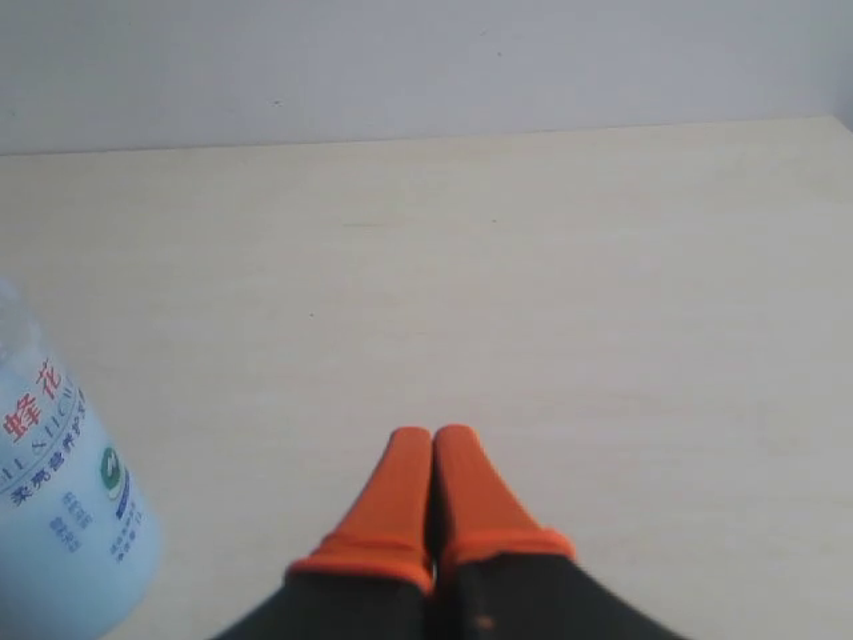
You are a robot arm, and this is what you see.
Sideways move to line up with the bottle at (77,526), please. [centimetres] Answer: left: 14.2
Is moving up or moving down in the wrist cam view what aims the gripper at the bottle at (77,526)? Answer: down
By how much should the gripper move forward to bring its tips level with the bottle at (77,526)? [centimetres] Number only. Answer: 12.2
